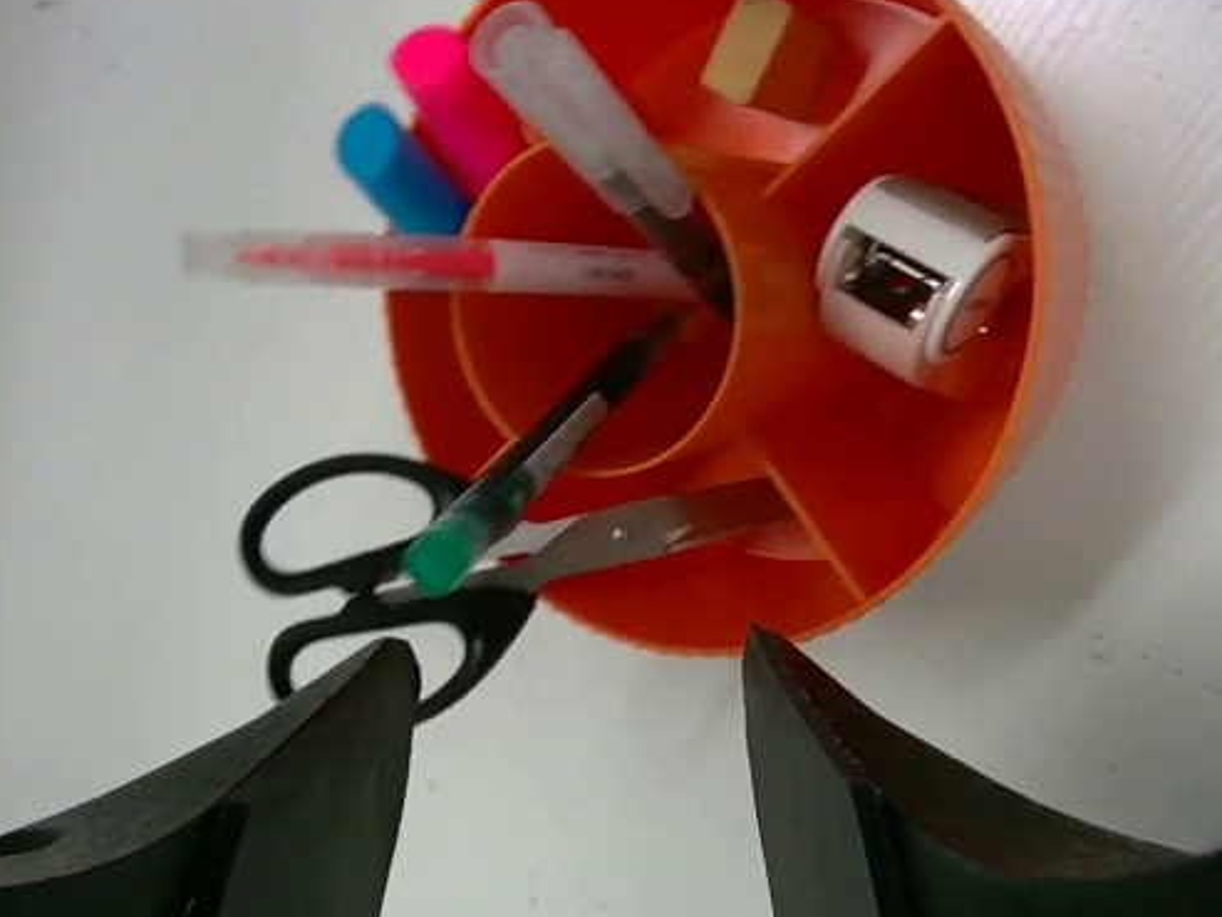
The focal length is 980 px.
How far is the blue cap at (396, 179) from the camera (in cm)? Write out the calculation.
Actual size ≈ 1.5 cm
Endpoints: (372, 202), (427, 152)
Size in pixels = √((427 − 372)² + (202 − 152)²) = 74 px
Depth = focal length × actual size ÷ size in pixels = 980 × 1.5 ÷ 74 = 19.9 cm
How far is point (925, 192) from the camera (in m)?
0.172
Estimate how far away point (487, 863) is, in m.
0.399
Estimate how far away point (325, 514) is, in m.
0.402
